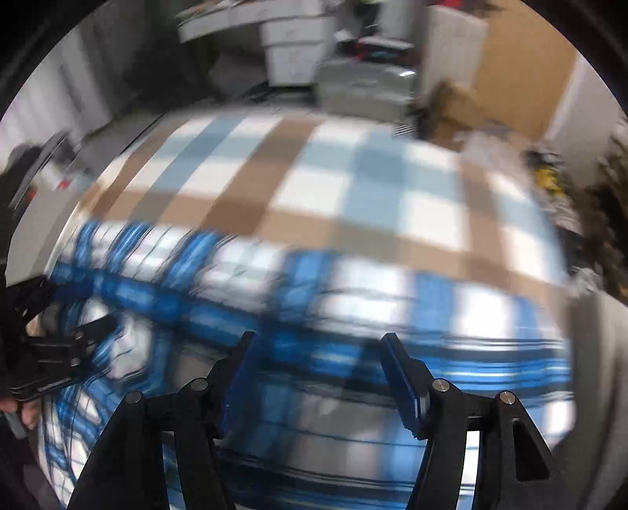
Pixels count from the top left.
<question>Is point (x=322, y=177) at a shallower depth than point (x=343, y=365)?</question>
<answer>No.</answer>
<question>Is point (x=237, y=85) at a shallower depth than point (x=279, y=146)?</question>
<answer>No.</answer>
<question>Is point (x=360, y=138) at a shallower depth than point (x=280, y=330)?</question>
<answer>No.</answer>
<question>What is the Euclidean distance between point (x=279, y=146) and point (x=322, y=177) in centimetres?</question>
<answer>The distance of point (x=279, y=146) from point (x=322, y=177) is about 7.1 centimeters.</answer>
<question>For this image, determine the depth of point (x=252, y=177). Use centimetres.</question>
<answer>Relative to the camera, point (x=252, y=177) sits at a depth of 20.6 centimeters.</answer>
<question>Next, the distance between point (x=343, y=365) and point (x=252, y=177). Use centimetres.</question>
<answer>Straight-line distance, point (x=343, y=365) to point (x=252, y=177): 17.7 centimeters.</answer>
